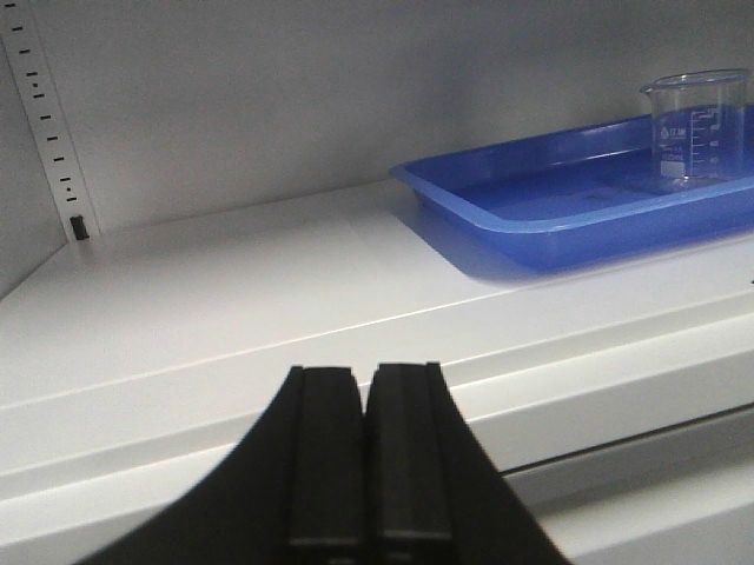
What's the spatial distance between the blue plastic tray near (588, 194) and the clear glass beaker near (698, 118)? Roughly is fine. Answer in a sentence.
In the real scene, the blue plastic tray near (588, 194) and the clear glass beaker near (698, 118) are separated by 9 cm, point to point.

